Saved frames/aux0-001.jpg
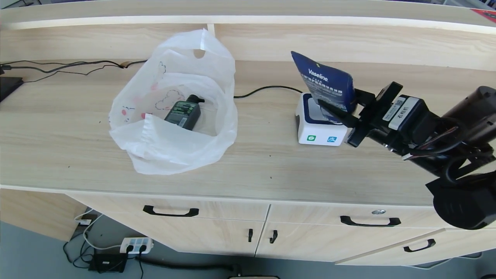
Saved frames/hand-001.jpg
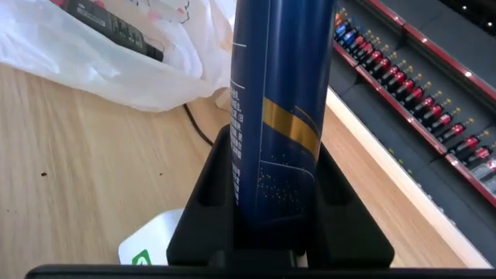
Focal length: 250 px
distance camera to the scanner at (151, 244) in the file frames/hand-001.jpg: 166 millimetres
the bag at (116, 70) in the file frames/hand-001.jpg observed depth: 261 millimetres
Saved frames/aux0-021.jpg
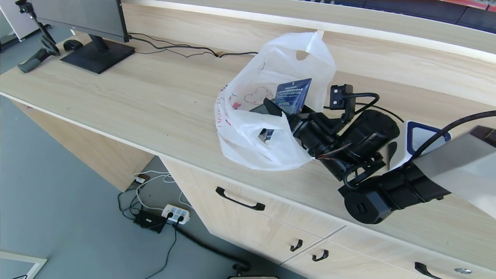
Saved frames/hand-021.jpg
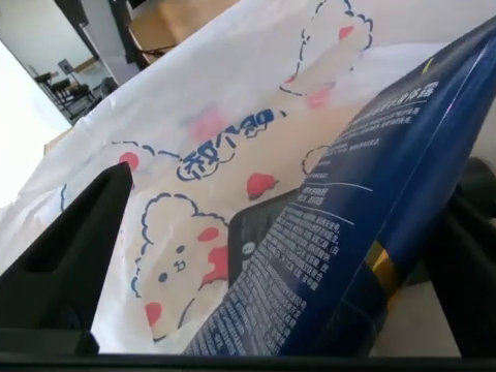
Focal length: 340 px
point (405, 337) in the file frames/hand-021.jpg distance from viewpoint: 139 millimetres
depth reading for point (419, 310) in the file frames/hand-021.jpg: 144 millimetres
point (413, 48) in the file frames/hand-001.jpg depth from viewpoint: 1808 millimetres
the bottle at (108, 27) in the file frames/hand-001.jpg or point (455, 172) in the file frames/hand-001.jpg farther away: point (455, 172) in the file frames/hand-001.jpg
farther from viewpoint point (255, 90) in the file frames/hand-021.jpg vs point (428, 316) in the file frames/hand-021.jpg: point (255, 90) in the file frames/hand-021.jpg
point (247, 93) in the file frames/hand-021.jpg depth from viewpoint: 186 millimetres
